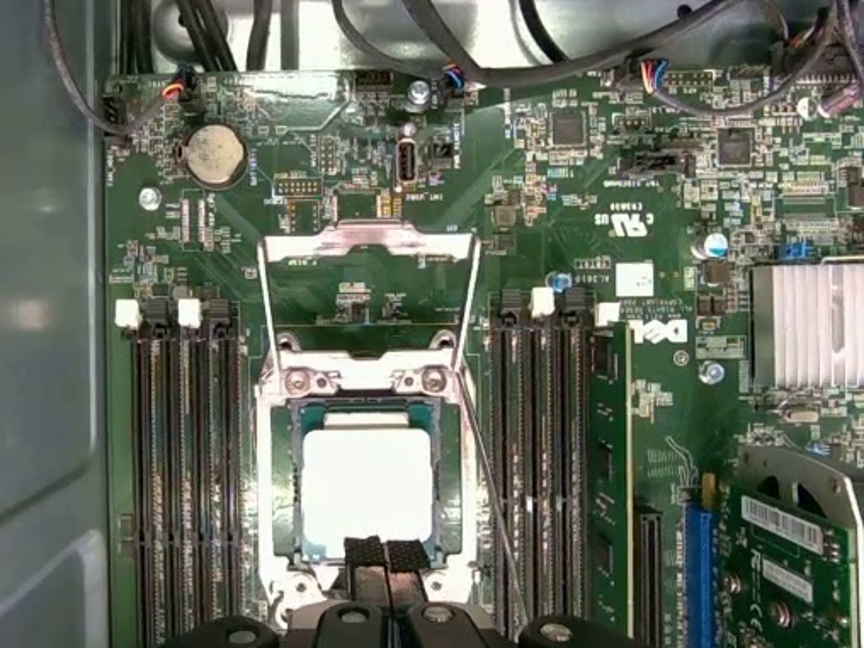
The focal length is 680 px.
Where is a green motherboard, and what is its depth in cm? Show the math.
Location: (505, 266)
Edge pixels: (491, 613), (497, 89)
Size in the image = √((497 − 491)² + (613 − 89)²) = 524 px
True size ≈ 18.3 cm
Distance = focal length × true size ÷ size in the image = 680 × 18.3 ÷ 524 = 23.7 cm
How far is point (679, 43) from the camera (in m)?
0.243
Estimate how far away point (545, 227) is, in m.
0.234
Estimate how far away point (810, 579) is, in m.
0.175
